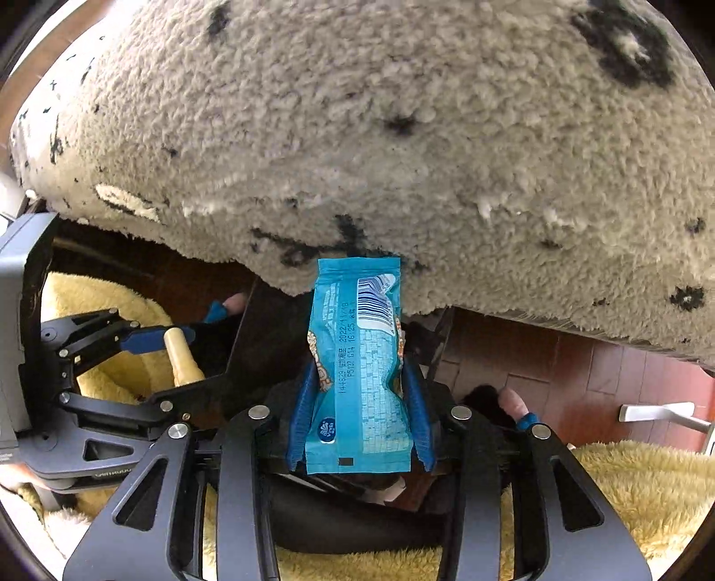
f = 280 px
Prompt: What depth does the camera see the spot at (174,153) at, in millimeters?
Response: 90 mm.

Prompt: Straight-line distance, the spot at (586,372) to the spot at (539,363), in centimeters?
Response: 12.2 cm.

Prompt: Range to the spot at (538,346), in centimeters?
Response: 41.2 cm.

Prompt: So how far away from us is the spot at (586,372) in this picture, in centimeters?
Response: 37.7 cm.

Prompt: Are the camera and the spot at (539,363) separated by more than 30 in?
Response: No.

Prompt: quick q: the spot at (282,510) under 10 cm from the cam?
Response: No.

